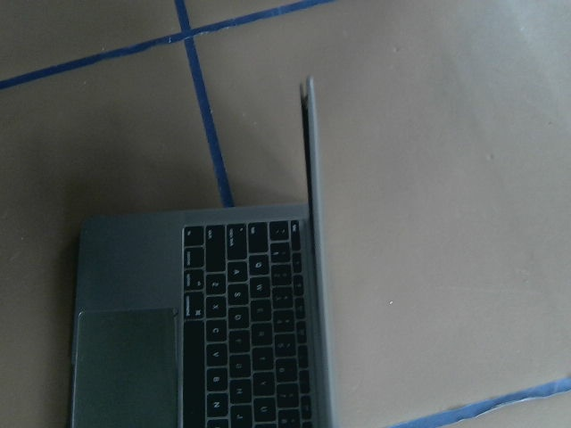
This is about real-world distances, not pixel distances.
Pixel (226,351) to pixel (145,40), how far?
My estimate is 31.6 centimeters.
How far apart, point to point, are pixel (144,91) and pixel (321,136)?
I'd say 18.1 centimeters.
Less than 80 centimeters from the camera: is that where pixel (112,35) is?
Yes.
